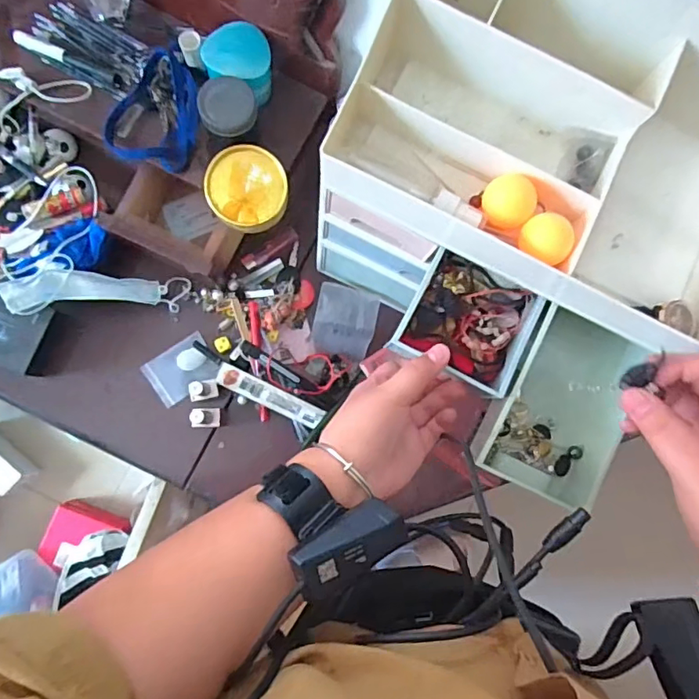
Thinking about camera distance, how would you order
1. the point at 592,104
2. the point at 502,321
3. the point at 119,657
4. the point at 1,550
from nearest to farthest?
the point at 119,657 < the point at 592,104 < the point at 502,321 < the point at 1,550

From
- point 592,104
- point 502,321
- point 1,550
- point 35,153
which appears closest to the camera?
point 592,104

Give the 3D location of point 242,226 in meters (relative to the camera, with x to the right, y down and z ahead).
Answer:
(-0.111, -0.127, 0.548)

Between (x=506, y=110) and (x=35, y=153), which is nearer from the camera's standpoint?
(x=506, y=110)

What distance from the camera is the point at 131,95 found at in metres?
0.563

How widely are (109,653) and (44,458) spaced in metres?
1.071

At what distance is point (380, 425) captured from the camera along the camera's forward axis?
1.246 feet

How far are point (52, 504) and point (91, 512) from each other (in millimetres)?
112

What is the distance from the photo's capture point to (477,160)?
0.401 m

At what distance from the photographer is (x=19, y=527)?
3.956 feet

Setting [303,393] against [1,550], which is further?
[1,550]

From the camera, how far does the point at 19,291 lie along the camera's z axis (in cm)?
56.5

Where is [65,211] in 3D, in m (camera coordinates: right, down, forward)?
(-0.337, -0.164, 0.627)

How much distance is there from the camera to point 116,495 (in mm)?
1217

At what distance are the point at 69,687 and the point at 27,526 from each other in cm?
115.9

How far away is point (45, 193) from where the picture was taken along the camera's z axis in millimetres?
621

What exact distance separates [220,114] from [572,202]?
34.3 cm

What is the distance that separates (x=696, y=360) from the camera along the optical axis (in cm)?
31.6

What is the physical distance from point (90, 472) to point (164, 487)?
70.2cm

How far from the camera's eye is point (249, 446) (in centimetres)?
65.2

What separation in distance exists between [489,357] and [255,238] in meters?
0.352

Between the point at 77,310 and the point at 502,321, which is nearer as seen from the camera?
the point at 502,321

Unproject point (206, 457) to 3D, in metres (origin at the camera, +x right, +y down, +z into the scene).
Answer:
(-0.171, 0.129, 0.633)
